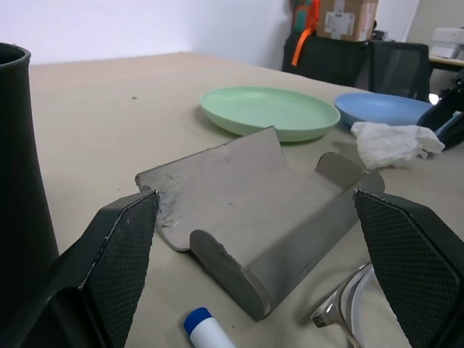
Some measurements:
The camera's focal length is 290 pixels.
Looking at the white tissue, how wide is it, in cm?
4.2 cm.
Guess the length of the white tissue. [cm]
8.0 cm.
Which lies at the greater depth: the white tissue or the mint green plate?
The mint green plate.
